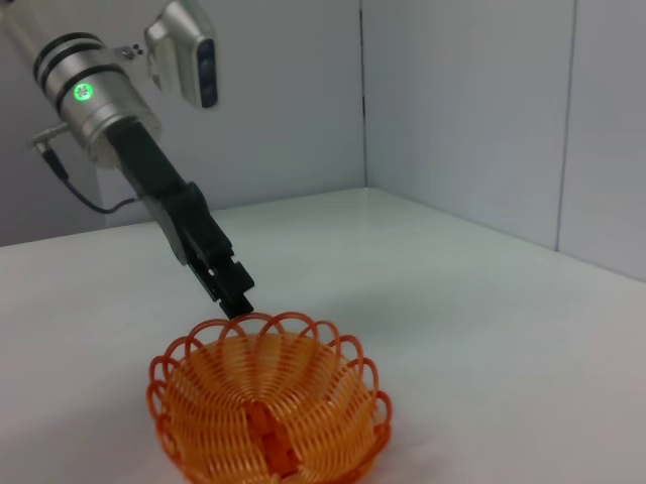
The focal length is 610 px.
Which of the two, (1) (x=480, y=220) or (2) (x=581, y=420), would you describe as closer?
(2) (x=581, y=420)

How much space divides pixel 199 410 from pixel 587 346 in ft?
0.898

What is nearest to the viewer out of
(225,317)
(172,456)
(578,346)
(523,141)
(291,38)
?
(172,456)

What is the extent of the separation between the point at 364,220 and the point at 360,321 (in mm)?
303

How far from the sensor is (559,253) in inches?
24.63

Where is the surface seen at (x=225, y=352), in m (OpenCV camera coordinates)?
(-0.067, 0.070, 0.396)

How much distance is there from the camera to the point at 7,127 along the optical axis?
3.006 ft

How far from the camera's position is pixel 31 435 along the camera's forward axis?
371 millimetres

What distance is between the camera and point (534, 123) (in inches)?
24.66

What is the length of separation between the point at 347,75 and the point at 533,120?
35.8 cm

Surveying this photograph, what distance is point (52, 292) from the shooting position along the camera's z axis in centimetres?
59.7

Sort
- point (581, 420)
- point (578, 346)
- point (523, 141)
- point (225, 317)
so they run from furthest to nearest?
1. point (523, 141)
2. point (225, 317)
3. point (578, 346)
4. point (581, 420)

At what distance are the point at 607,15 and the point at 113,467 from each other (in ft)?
1.688

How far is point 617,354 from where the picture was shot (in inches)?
16.78

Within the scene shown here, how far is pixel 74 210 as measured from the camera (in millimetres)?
969

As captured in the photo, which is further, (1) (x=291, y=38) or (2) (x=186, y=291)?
(1) (x=291, y=38)

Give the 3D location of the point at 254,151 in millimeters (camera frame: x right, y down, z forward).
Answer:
(-108, -133, 885)

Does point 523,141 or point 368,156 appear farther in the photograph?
point 368,156

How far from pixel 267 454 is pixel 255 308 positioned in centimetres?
21.6

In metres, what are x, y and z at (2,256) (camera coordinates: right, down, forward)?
(-0.381, 0.015, 0.719)

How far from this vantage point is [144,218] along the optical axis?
0.853 meters

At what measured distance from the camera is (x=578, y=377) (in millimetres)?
400

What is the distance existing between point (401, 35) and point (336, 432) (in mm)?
617
